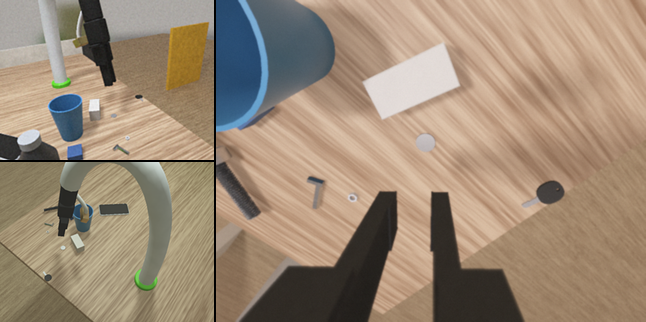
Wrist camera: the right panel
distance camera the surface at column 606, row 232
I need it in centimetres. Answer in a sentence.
The camera sees the surface at column 606, row 232 at a depth of 123.2 centimetres.
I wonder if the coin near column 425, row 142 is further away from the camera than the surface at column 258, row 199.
no
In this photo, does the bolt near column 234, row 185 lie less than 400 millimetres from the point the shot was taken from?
yes
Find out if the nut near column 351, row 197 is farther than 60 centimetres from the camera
no
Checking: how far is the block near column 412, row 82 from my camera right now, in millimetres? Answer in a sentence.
In this image, the depth of the block near column 412, row 82 is roughly 178 millimetres.
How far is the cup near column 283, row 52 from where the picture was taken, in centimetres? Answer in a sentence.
The camera is separated from the cup near column 283, row 52 by 12.4 centimetres.
